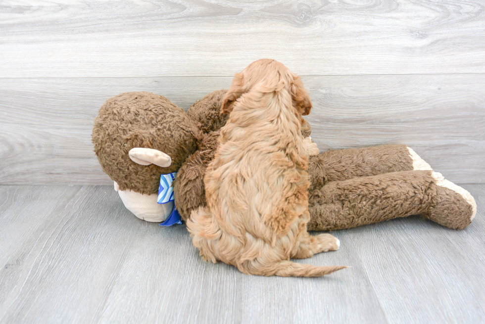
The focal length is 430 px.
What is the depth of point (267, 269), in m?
0.503
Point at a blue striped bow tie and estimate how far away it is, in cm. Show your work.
Pixel: (168, 198)
Edges: (165, 174), (171, 224)
Size in pixels = sqrt((171 - 165)^2 + (224 - 174)^2) = 50 px
Actual size ≈ 6.9 cm
Depth = focal length * actual size / size in pixels = 430 * 6.9 / 50 = 59.3 cm
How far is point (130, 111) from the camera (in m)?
0.557
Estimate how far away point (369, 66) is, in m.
0.654
